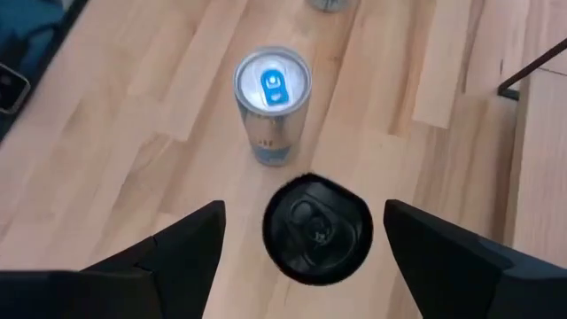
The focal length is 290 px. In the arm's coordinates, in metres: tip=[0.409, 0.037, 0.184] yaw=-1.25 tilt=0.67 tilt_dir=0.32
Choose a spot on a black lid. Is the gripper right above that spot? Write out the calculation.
Black lid: pixel (317, 218)
Where the gripper would land: (303, 219)
Offset right in the image ~ 0.008 m
Offset up in the image ~ 0.001 m
Image right, in the arm's axes = (cos(yaw), sin(yaw)) = (cos(-1.25), sin(-1.25)) = (0.315, -0.949)
Image up, in the arm's axes = (-sin(yaw), cos(yaw)) = (0.949, 0.315)
Move = offset right * image right + offset up * image up = 0.008 * (0.315, -0.949) + 0.001 * (0.949, 0.315) = (0.003, -0.007) m
Goal = tip + move = (0.409, 0.037) + (0.003, -0.007) = (0.412, 0.030) m
Distance to move = sqrt(0.003**2 + (-0.007)**2) = 0.008 m
Lined up (within 0.02 m)? 0.008 < 0.02, so yes
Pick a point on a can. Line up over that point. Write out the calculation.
Can: pixel (272, 74)
Where the gripper would land: (303, 219)
Offset right in the image ~ -0.017 m
Offset up in the image ~ 0.095 m
Image right, in the arm's axes = (cos(yaw), sin(yaw)) = (cos(-1.25), sin(-1.25)) = (0.315, -0.949)
Image up, in the arm's axes = (-sin(yaw), cos(yaw)) = (0.949, 0.315)
Move = offset right * image right + offset up * image up = -0.017 * (0.315, -0.949) + 0.095 * (0.949, 0.315) = (0.085, 0.046) m
Goal = tip + move = (0.409, 0.037) + (0.085, 0.046) = (0.494, 0.083) m
Distance to move = sqrt(0.085**2 + 0.046**2) = 0.097 m
Lined up before the move (within 0.02 m)? 0.097 >= 0.02, so no
